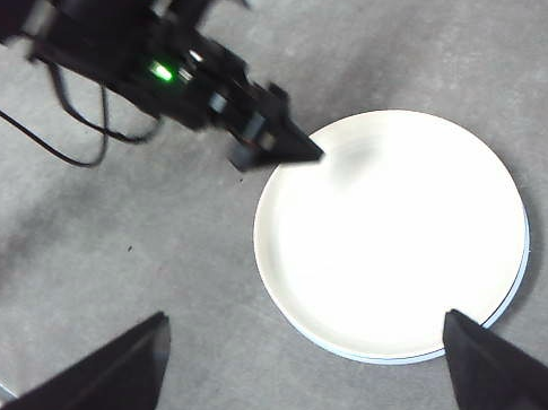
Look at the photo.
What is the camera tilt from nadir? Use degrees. 36
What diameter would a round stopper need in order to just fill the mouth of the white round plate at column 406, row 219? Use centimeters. 19.7
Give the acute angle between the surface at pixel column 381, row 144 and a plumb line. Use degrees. 65
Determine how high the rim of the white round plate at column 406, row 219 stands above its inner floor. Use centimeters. 2.2
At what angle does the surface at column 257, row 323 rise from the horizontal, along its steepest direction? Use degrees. 0
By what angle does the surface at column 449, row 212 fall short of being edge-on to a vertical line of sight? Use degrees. 84
